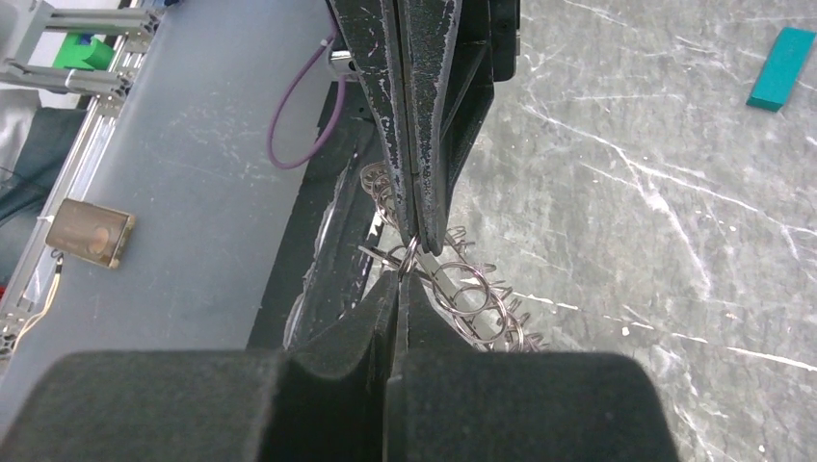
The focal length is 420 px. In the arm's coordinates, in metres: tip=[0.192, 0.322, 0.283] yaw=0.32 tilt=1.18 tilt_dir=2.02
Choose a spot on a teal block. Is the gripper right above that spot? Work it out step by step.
Teal block: pixel (784, 64)
Spot straight below the gripper: (499, 327)
Error right in the image ≈ 0.269 m
Error up in the image ≈ 0.223 m
Image right, in the arm's axes = (cos(yaw), sin(yaw)) = (cos(0.32), sin(0.32)) = (0.949, 0.315)
Image up, in the arm's axes = (-sin(yaw), cos(yaw)) = (-0.315, 0.949)
Move = error right × image right + error up × image up = 0.269 × (0.949, 0.315) + 0.223 × (-0.315, 0.949) = (0.185, 0.296) m
Goal = tip + move = (0.192, 0.322) + (0.185, 0.296) = (0.377, 0.618) m
Distance to move = √(0.185² + 0.296²) = 0.349 m
Lined up (within 0.02 m)? 0.349 ≥ 0.02, so no
